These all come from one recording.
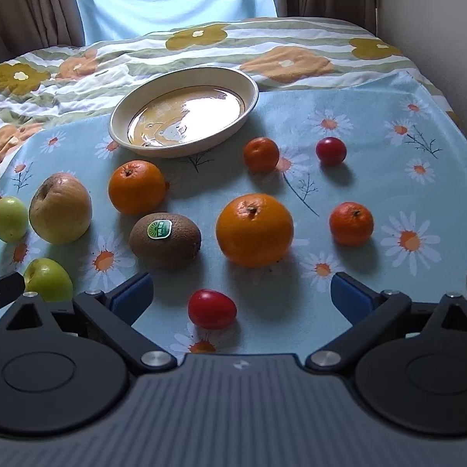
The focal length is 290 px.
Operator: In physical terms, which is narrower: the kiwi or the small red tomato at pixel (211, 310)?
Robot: The small red tomato.
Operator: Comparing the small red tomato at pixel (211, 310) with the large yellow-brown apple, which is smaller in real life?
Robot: The small red tomato.
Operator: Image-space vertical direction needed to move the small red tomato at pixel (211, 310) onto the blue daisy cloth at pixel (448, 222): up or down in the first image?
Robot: Up.
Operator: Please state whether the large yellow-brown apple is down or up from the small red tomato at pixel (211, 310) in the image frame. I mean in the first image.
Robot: Up.
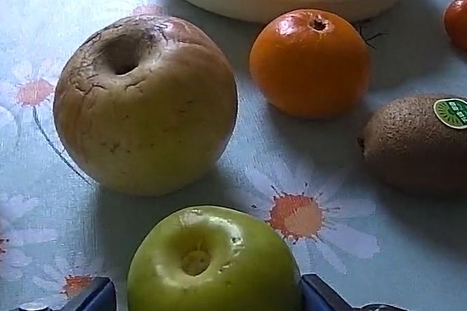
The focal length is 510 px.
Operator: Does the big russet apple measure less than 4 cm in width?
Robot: No.
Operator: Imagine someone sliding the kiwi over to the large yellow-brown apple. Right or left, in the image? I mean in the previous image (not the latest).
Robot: Left.
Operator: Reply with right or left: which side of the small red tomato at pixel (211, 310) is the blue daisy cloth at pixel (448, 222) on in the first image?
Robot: Right.
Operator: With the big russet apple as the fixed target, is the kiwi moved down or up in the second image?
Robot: Up.
